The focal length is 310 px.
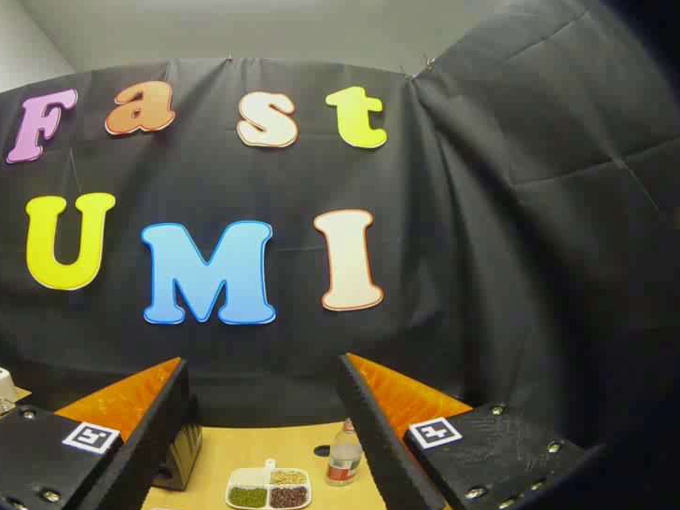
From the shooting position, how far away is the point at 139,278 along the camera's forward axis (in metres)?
0.61

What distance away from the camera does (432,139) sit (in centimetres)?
90.1

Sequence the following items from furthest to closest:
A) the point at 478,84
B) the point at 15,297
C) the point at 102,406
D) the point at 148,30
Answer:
the point at 148,30
the point at 478,84
the point at 15,297
the point at 102,406

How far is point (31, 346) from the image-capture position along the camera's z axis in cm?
45.3

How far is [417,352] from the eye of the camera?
0.77 metres

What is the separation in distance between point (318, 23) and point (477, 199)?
1.87 metres

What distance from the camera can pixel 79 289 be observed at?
548mm

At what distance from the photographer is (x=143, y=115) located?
632 mm

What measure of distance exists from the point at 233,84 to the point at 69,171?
60.9 centimetres

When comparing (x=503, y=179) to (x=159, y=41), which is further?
(x=159, y=41)

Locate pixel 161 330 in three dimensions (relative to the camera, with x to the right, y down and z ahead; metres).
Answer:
(-0.422, 0.223, 0.617)

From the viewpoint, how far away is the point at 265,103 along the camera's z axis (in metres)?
0.79

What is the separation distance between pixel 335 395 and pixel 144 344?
1.671 ft

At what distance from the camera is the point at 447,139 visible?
87.3cm

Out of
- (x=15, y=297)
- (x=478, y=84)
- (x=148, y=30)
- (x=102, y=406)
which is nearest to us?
(x=102, y=406)

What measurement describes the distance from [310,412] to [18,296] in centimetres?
90.2

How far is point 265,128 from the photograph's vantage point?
30.33 inches

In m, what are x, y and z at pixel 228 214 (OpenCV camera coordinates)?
(-0.278, -0.115, 0.710)

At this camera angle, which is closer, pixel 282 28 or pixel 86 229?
pixel 86 229

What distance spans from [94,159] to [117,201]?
18.1 centimetres

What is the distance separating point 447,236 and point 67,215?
1.08 meters

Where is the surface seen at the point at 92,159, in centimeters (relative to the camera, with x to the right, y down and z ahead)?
(-67.5, -30.5, 58.2)

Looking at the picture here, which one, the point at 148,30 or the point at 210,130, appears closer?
the point at 210,130
